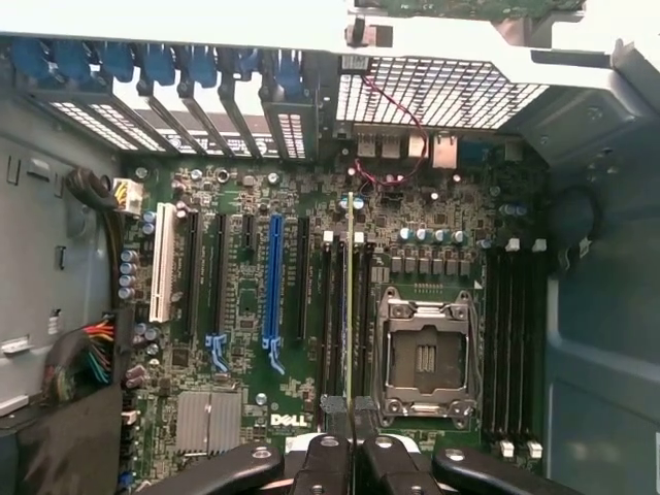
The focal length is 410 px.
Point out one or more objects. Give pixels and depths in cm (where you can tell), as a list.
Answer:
- ram (352, 298)
- open processor socket (425, 357): 30.4 cm

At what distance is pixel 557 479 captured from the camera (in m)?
0.287

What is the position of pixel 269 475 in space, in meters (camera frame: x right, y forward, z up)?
(-0.012, 0.082, -0.045)

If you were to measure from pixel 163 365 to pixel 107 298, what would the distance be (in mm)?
65

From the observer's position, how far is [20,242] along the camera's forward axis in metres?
0.213

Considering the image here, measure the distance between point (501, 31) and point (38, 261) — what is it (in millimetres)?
373

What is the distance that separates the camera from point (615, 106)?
0.187 metres

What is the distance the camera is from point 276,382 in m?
0.303

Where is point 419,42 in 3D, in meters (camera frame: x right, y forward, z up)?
(0.037, 0.164, 0.085)

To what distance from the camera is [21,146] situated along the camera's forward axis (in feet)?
0.688

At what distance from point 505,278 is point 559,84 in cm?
16.3

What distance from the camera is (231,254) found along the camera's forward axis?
0.307 m

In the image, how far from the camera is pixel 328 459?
8.9cm

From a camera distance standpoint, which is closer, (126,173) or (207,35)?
(207,35)

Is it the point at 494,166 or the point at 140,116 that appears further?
the point at 494,166

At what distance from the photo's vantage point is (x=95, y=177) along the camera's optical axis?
26.3cm

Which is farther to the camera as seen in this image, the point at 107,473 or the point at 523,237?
the point at 523,237

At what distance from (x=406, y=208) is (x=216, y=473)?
0.260m
